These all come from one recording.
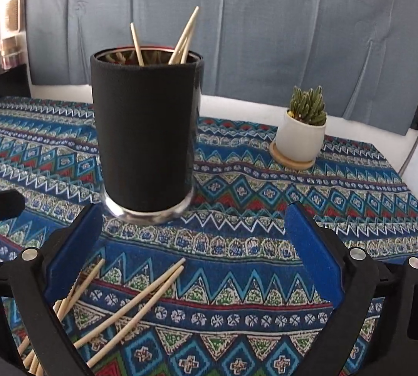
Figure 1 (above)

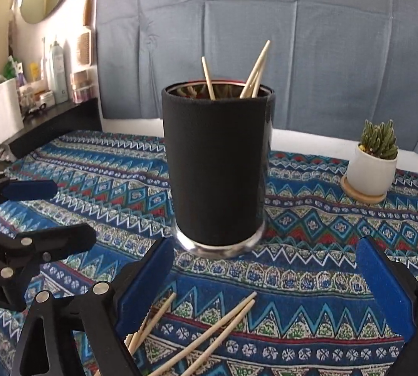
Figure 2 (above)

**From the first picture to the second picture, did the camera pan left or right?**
left

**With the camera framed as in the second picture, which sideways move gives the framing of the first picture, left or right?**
right

